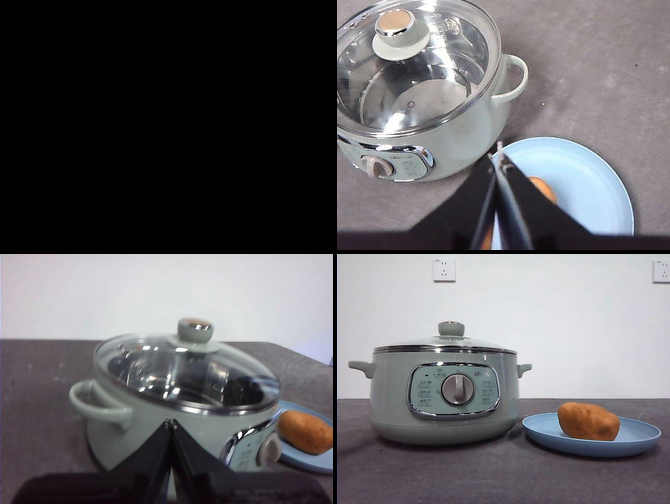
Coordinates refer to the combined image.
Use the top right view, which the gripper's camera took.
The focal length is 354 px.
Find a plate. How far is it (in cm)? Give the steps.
Position in the image: (586, 183)
Edge pixels: (533, 138), (633, 230)
Size in pixels = √((633 - 533)² + (230 - 138)²) = 136 px
Physical size ≈ 16.3 cm
Depth = focal length × physical size / size in pixels = 354 × 16.3 / 136 = 42.4 cm
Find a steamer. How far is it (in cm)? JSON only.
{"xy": [413, 88], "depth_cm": 56.8}
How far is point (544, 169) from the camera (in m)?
0.478
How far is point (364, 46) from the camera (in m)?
0.492
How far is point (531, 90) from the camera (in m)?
0.569
